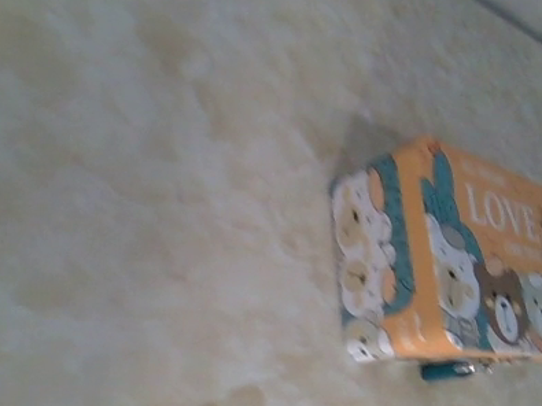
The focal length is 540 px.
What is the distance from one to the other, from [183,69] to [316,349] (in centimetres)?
18.6

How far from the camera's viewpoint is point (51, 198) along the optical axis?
9.68 inches

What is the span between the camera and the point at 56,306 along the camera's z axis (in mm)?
230

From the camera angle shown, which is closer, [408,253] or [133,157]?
[133,157]

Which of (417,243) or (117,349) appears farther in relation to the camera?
(417,243)

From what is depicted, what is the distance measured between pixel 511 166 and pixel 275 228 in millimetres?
349

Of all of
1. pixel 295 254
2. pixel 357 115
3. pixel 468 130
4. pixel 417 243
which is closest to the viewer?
pixel 417 243

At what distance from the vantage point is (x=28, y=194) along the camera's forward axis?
0.785 feet

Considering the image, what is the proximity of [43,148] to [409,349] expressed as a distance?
220mm

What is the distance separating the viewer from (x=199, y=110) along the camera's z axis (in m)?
0.325

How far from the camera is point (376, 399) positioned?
0.337 meters

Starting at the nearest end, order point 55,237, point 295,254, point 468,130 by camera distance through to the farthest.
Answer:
point 55,237 < point 295,254 < point 468,130

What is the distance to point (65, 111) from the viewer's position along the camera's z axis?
0.874 ft

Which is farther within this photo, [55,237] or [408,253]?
[408,253]

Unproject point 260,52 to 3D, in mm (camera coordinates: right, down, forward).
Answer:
(-8, -102, 379)

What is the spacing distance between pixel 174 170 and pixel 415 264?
0.143m

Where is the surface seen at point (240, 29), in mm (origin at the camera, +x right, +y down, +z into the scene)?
(-21, -117, 374)

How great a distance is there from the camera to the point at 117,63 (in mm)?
298

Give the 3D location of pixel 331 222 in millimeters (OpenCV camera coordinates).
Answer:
(40, 14, 366)

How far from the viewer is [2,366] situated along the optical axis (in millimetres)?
207

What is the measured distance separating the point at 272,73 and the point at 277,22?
48 mm

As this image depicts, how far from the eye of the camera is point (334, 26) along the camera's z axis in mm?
449

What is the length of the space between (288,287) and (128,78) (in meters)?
0.151
